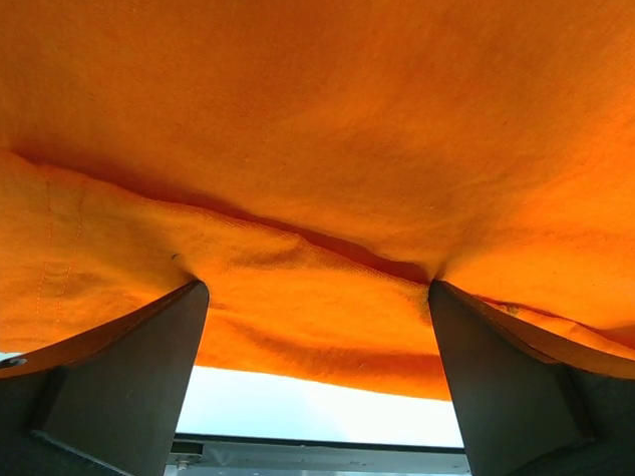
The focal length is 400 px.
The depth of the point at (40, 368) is 70 mm.
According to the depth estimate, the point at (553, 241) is 125 mm from the camera.
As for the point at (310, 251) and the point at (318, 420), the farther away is the point at (318, 420).
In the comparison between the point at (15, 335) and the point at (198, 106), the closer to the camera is the point at (198, 106).
